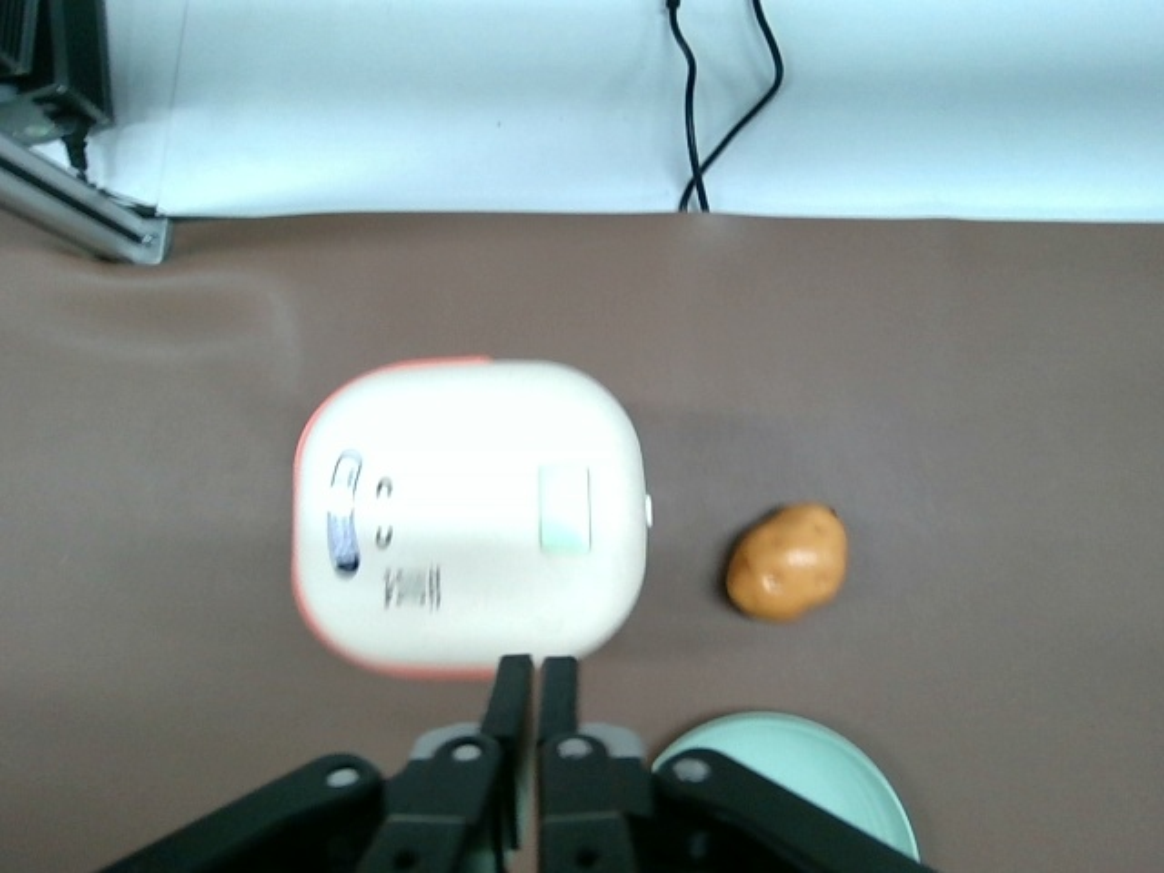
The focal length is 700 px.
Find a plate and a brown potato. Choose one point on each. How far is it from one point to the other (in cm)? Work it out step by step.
Plate: pixel (802, 755), depth ≈ 49.3 cm
Brown potato: pixel (786, 568), depth ≈ 46.7 cm
Difference across the image ≈ 13.9 cm
Depth difference = 49.3 − 46.7 = 2.6 cm
Total distance = √(difference across the image² + depth difference²) = √(13.9² + 2.6²) = 14.1 cm
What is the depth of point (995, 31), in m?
0.562
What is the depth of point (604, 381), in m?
0.551
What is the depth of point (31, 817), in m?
0.545
